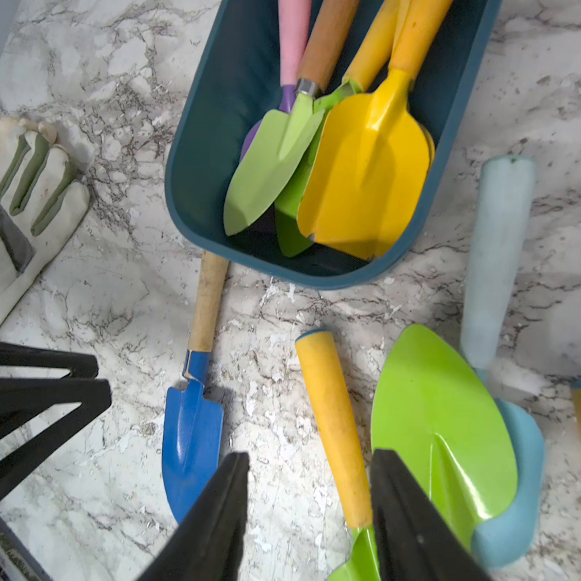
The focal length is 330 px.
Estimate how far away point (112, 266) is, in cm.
31.1
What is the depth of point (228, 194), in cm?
23.4
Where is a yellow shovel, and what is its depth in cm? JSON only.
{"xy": [374, 150], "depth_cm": 19.8}
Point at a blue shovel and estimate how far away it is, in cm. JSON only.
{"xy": [191, 414], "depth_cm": 24.3}
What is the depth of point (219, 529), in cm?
6.8
